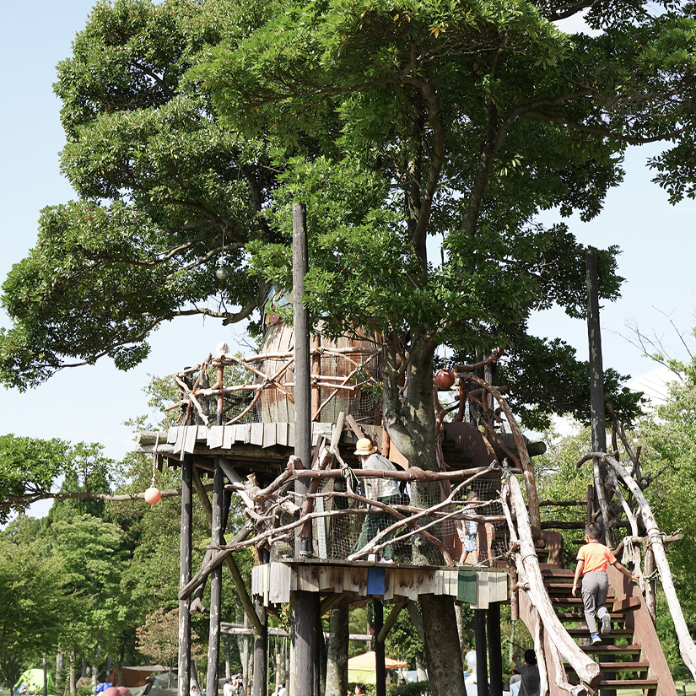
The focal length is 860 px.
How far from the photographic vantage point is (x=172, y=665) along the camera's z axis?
44.0m

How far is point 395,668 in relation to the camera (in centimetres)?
3827

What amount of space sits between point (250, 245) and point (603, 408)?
17.9 feet

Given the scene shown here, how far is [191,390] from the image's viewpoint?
15.0m

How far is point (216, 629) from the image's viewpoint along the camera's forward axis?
552 inches

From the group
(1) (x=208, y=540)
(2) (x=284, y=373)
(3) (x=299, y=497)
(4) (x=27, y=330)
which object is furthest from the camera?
(1) (x=208, y=540)

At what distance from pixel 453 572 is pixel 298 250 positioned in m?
4.43

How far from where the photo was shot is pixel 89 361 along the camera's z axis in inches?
758

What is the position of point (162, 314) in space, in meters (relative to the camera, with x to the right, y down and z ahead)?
(-4.09, -0.74, 18.99)

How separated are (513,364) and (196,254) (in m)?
7.81

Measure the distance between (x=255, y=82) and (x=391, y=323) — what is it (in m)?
3.68

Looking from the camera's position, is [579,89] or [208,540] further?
[208,540]

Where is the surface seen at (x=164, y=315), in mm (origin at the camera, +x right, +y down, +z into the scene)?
(-4070, -713, 19149)

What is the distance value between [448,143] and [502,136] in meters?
1.85

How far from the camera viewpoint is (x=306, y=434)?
10076 mm

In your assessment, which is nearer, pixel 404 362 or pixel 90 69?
pixel 404 362

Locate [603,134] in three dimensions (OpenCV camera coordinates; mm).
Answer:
(3532, -2949, 11908)

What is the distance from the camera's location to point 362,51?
412 inches

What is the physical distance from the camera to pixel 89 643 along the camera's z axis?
1636 inches

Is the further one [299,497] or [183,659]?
[183,659]

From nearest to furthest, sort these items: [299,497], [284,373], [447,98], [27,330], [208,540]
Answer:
[299,497], [447,98], [284,373], [27,330], [208,540]

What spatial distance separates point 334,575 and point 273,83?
6.36 m

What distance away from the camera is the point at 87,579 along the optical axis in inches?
1736
